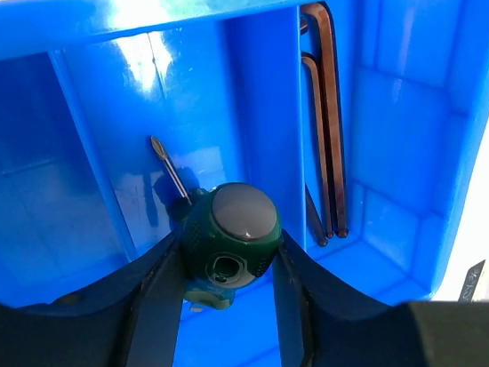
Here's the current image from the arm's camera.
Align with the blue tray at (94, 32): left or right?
Left.

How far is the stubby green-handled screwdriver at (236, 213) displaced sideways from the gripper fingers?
Right 0.4cm.

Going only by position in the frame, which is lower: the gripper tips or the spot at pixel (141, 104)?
The gripper tips.

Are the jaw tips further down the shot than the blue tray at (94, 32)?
Yes.

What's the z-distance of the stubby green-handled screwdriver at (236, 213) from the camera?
Approximately 12.2cm.

